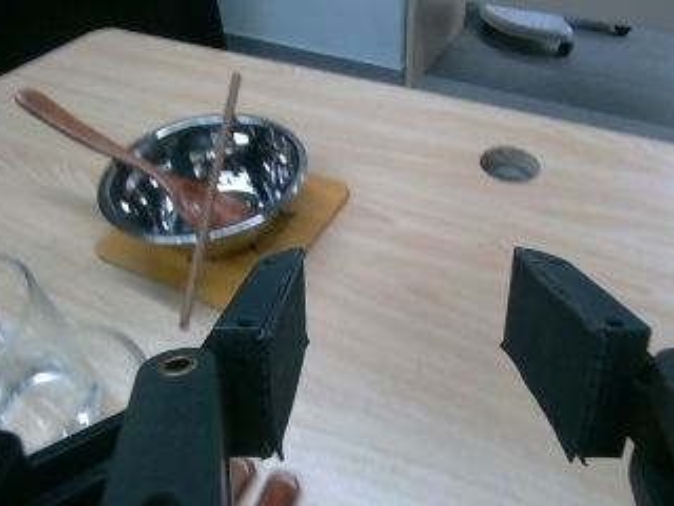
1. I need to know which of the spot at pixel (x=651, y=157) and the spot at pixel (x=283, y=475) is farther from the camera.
the spot at pixel (x=651, y=157)
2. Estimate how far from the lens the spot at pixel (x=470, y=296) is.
~0.285 metres
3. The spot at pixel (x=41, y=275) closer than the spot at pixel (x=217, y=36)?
yes
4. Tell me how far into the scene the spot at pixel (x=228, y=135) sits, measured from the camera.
~0.351 metres
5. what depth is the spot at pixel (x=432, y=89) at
~1.594 metres
